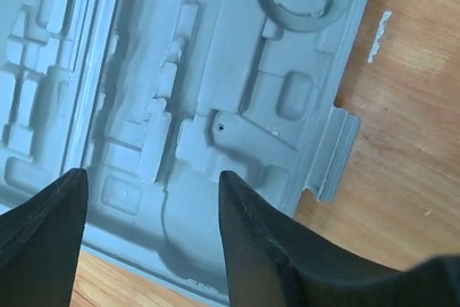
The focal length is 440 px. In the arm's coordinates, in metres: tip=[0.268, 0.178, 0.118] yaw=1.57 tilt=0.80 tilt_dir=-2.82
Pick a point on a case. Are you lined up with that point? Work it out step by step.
Case: at (159, 47)
Where the gripper would land if it went straight down: (208, 142)
Offset right in the image: about -0.031 m
Offset up in the image: about 0.050 m
Image right, in the arm's axes = (cos(yaw), sin(yaw)) = (cos(1.57), sin(1.57)) = (0.001, 1.000)
Image up, in the arm's axes = (-sin(yaw), cos(yaw)) = (-1.000, 0.001)
Move = offset right * image right + offset up * image up = -0.031 * (0.001, 1.000) + 0.050 * (-1.000, 0.001) = (-0.050, -0.031) m
Goal = tip + move = (0.268, 0.178) + (-0.050, -0.031) = (0.218, 0.147) m
Length of the move = sqrt((-0.050)^2 + (-0.031)^2) = 0.059 m
Lined up (within 0.02 m)? 0.059 >= 0.02, so no
